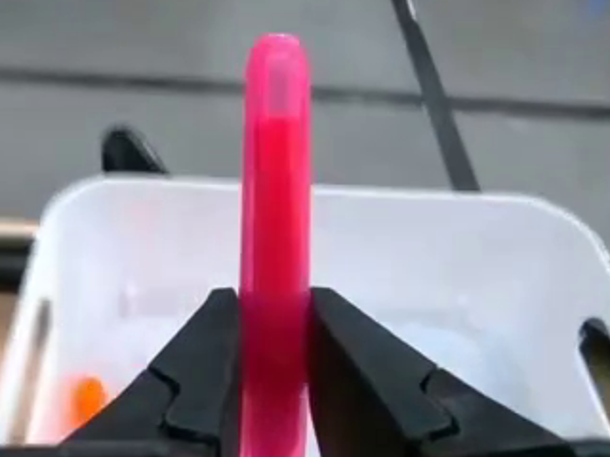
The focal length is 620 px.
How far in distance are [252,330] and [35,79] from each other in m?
1.924

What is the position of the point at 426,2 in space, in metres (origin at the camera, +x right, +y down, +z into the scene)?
(0.472, -0.900, 2.522)

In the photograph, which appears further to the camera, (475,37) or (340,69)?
(475,37)

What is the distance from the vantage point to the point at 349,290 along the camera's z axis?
0.874 feet

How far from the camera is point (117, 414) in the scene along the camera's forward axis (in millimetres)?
63

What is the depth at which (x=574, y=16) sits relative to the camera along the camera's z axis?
8.602 feet

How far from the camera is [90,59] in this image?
1.899 m

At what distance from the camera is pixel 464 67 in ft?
7.280

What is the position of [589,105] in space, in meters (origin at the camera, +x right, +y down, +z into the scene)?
(0.933, -0.410, 2.183)

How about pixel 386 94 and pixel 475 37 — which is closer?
pixel 386 94

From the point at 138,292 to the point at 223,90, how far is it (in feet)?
5.670

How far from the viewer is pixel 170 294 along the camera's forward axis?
0.847 ft

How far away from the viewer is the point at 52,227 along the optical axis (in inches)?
7.71

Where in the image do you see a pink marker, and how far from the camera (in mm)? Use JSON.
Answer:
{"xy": [275, 208], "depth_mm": 102}

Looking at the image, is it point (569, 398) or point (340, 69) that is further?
point (340, 69)

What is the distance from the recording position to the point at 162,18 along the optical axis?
2.142 metres

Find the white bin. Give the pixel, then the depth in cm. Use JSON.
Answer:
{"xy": [513, 294], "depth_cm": 27.1}

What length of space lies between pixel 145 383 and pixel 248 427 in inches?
1.49

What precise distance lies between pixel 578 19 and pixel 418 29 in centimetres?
70.5
